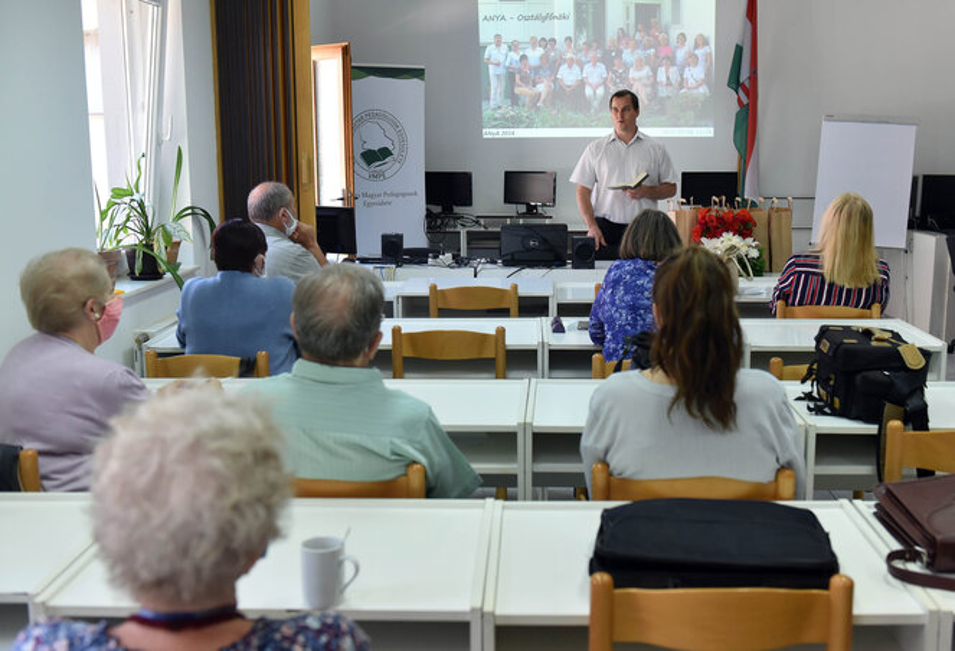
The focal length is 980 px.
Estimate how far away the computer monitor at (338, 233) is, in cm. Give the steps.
Edge pixels: (336, 206), (336, 253)
Actual size ≈ 31.4 cm
Size in the image = 253 − 206 = 47 px
Distance = focal length × actual size / size in the image = 980 × 31.4 / 47 = 654.7 cm
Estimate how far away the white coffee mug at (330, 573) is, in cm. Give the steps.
Edge pixels: (327, 536), (327, 610)
Actual size ≈ 12.9 cm
Size in the image = 610 − 536 = 74 px
Distance = focal length × actual size / size in the image = 980 × 12.9 / 74 = 170.8 cm
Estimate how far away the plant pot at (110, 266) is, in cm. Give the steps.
Edge pixels: (101, 250), (116, 280)
Actual size ≈ 17.8 cm
Size in the image = √((116 − 101)² + (280 − 250)²) = 34 px
Distance = focal length × actual size / size in the image = 980 × 17.8 / 34 = 513.1 cm
